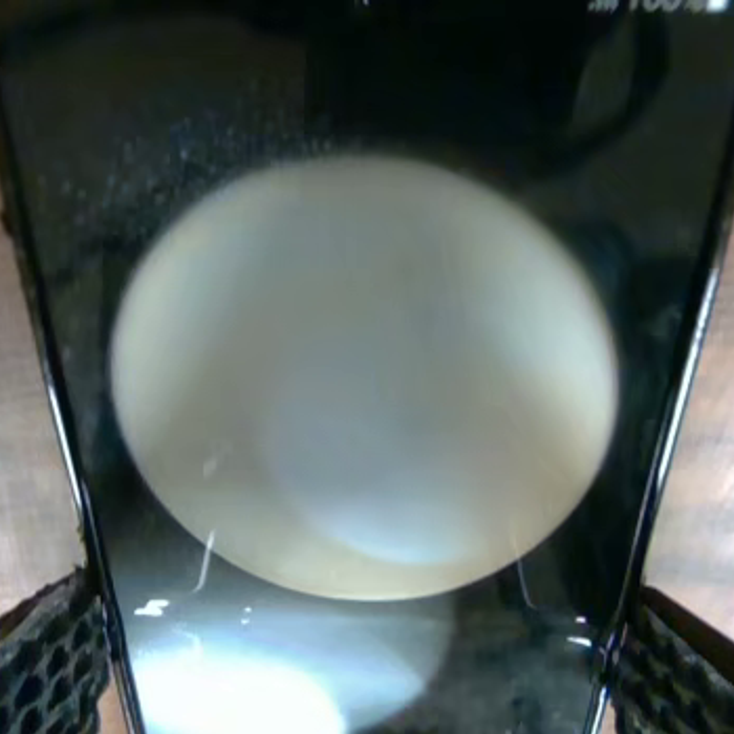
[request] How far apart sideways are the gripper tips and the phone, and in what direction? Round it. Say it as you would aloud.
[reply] right by two centimetres
